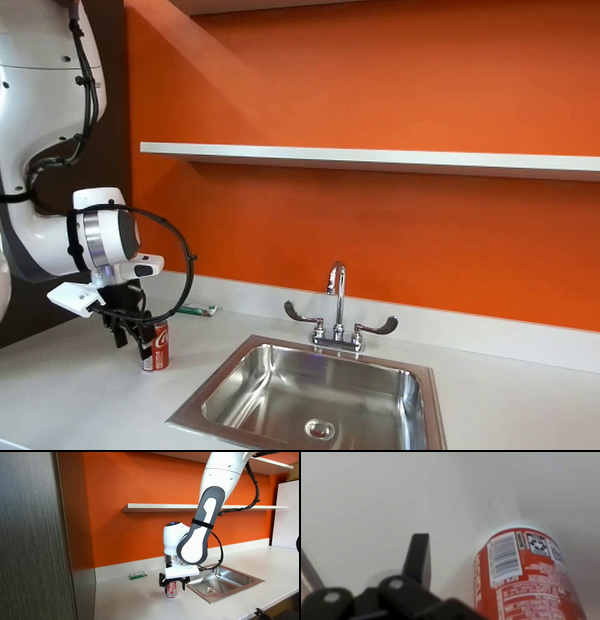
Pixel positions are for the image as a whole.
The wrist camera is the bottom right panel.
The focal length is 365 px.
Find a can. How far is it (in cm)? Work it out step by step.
Position in the image: (523, 578)
Opposite edges: (473, 581), (568, 573)
Apparent size = sqrt((568 - 473)**2 + (581 - 573)**2) = 95 px
Real size ~ 5.2 cm
Depth = focal length * real size / apparent size = 365 * 5.2 / 95 = 20.0 cm
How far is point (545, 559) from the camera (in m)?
0.20
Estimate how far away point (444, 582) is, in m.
0.25
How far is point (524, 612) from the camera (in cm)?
16.1
